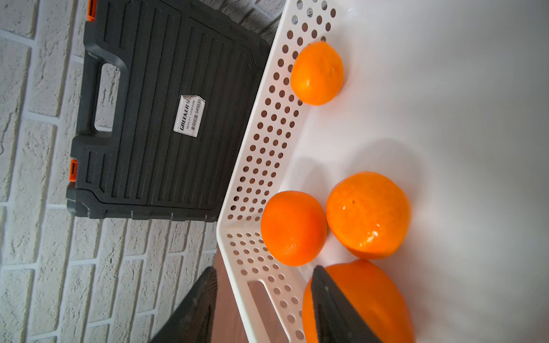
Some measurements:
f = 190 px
For a two-finger grasp, how wide is the orange @ (317, 72) in m?
Answer: 0.053 m.
Do you think the white basket @ (422, 105) or the orange @ (317, 72) is closer to the camera?
Answer: The white basket.
So how far away from us is the black case @ (149, 172) in this picture in m?
Answer: 0.330 m.
